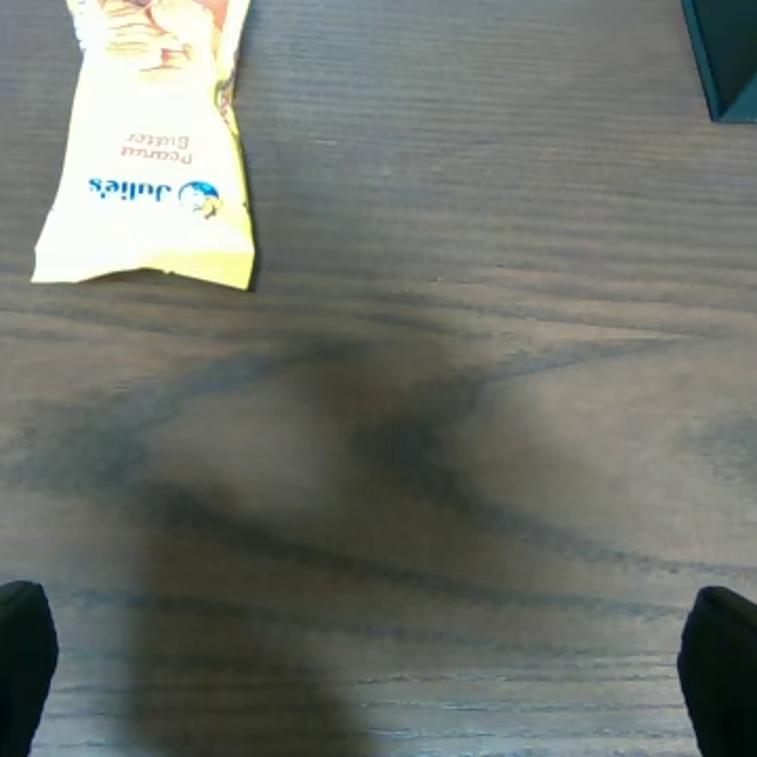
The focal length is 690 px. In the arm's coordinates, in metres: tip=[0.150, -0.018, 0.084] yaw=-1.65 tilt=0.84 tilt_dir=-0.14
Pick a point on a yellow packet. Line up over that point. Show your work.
Yellow packet: pixel (150, 211)
Going straight down, the gripper lands at: (332, 636)
Offset right in the picture ~ -0.059 m
Offset up in the picture ~ 0.119 m
Picture right, in the arm's axes = (cos(yaw), sin(yaw)) = (cos(-1.65), sin(-1.65)) = (-0.079, -0.997)
Picture up, in the arm's axes = (-sin(yaw), cos(yaw)) = (0.997, -0.079)
Move = offset right * picture right + offset up * picture up = -0.059 * (-0.079, -0.997) + 0.119 * (0.997, -0.079) = (0.123, 0.049) m
New position = tip + move = (0.150, -0.018) + (0.123, 0.049) = (0.273, 0.031) m
Length of the move = sqrt(0.123**2 + 0.049**2) = 0.132 m
Lined up to begin with (within 0.02 m)? 0.132 >= 0.02, so no
